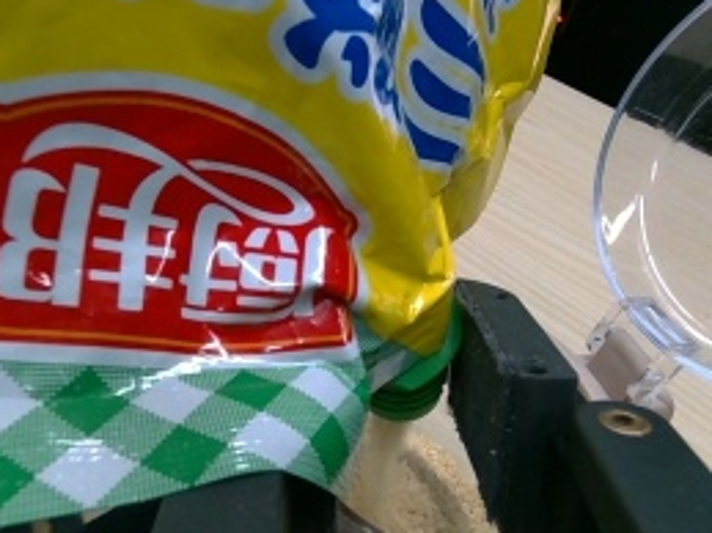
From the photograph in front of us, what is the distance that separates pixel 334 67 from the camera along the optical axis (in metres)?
0.067

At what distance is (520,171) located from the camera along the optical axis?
40.9cm

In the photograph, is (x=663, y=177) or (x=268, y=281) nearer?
(x=268, y=281)

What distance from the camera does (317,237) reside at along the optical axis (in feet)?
0.244

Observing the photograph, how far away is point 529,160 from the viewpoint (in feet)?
1.400

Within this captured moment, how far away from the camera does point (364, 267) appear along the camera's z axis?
0.079 meters

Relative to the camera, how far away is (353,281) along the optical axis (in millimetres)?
77

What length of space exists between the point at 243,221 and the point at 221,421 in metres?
0.023

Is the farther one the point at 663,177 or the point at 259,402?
the point at 663,177

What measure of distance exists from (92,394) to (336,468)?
1.14 inches

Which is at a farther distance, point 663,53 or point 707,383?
point 707,383

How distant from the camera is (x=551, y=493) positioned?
0.078m

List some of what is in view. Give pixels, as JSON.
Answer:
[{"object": "clear jar", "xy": [424, 512]}]

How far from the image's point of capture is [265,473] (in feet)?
0.206

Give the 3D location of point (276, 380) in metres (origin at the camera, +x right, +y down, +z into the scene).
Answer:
(-0.009, 0.014, 0.070)

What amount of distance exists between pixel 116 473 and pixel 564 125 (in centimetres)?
49.1

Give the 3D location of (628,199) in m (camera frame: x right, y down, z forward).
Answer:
(0.062, -0.015, 0.137)

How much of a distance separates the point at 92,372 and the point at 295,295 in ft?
0.080
